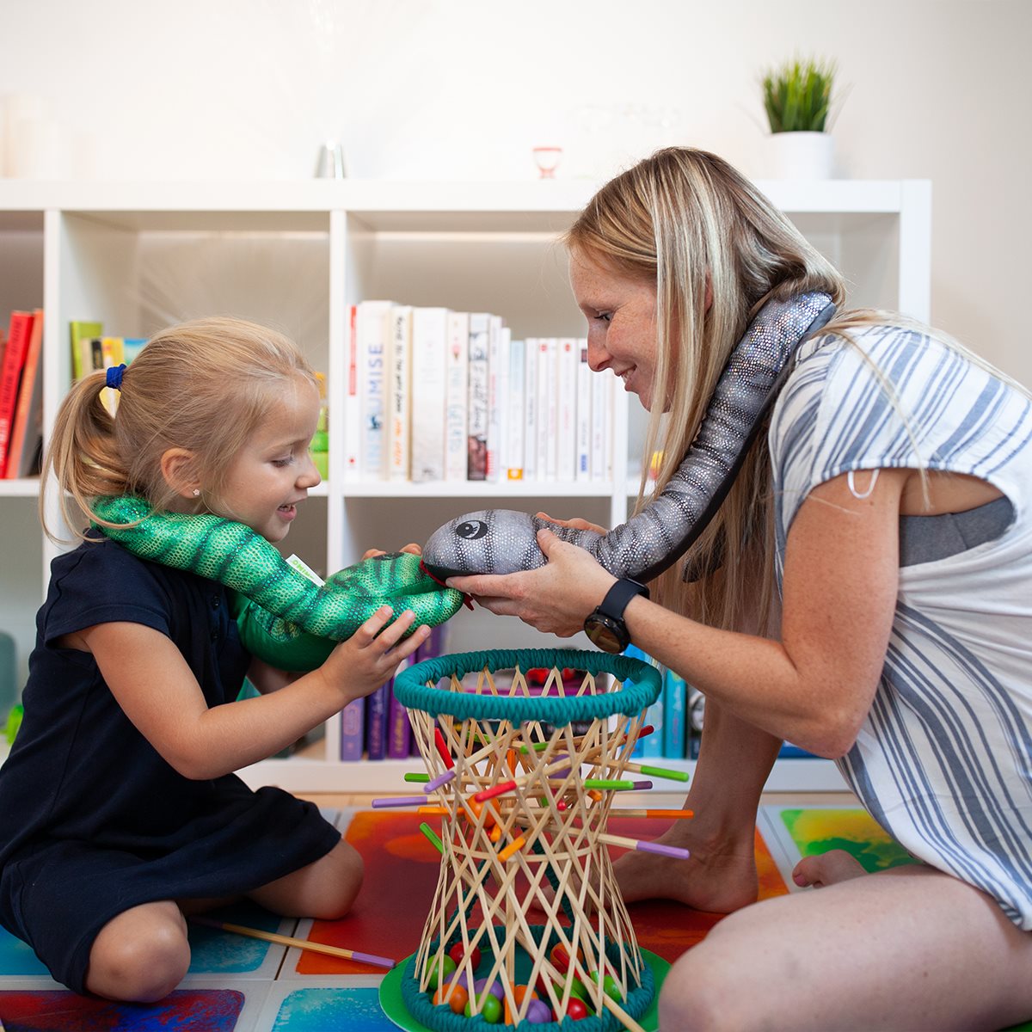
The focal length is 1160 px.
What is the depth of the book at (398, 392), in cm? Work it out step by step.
Edges: (400, 305), (398, 480)
Physical span ≈ 27.9 cm
Span in the image = √((400 - 398)² + (480 - 305)²) = 175 px
Depth = focal length · physical span / span in the image = 1160 · 27.9 / 175 = 184.9 cm
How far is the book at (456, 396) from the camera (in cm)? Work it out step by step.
Edges: (458, 312), (455, 481)
Physical span ≈ 27.0 cm
Span in the image = √((458 - 455)² + (481 - 312)²) = 169 px
Depth = focal length · physical span / span in the image = 1160 · 27.0 / 169 = 185.3 cm
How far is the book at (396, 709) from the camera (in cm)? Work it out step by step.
Edges: (402, 662), (398, 759)
Physical span ≈ 15.8 cm
Span in the image = √((402 - 398)² + (759 - 662)²) = 97 px
Depth = focal length · physical span / span in the image = 1160 · 15.8 / 97 = 188.9 cm
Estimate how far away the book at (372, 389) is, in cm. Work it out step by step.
Edges: (374, 300), (368, 477)
Physical span ≈ 28.2 cm
Span in the image = √((374 - 368)² + (477 - 300)²) = 177 px
Depth = focal length · physical span / span in the image = 1160 · 28.2 / 177 = 184.8 cm
